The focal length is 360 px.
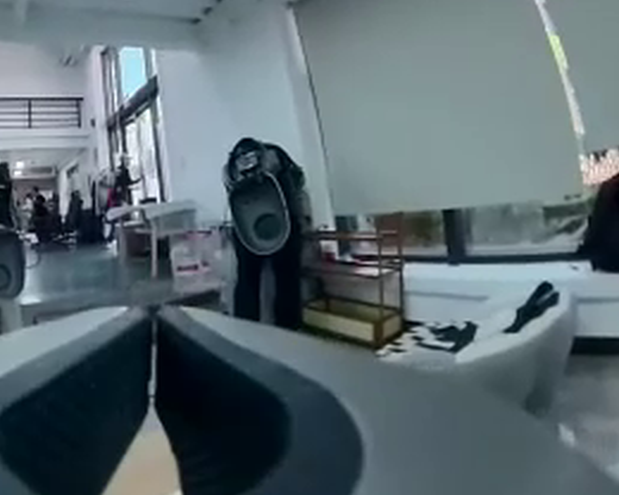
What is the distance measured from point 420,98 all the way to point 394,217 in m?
0.816

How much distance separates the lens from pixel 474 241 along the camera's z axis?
246.7cm

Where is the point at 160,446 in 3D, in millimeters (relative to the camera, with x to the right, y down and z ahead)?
(-314, 503, 832)

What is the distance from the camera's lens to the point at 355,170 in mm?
2747

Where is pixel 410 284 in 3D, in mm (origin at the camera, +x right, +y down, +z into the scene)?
(627, 236, 2456)

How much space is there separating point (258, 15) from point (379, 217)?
1897mm

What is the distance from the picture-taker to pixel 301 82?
271.5cm

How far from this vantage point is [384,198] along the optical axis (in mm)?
2666

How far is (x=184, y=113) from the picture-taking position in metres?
3.676

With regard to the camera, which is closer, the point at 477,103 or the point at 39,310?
the point at 477,103

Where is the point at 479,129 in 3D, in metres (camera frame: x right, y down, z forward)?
(1.014, -0.610, 2.114)

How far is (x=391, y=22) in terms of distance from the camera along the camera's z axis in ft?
7.180

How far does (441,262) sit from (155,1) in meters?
3.059

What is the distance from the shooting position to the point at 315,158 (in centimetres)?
284.3

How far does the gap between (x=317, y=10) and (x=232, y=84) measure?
3.443ft

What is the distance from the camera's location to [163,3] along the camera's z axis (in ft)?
8.334

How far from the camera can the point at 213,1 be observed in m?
2.748

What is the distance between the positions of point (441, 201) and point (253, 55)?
1866 mm

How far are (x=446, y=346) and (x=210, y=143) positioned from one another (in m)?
2.760

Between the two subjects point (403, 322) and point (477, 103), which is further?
point (403, 322)
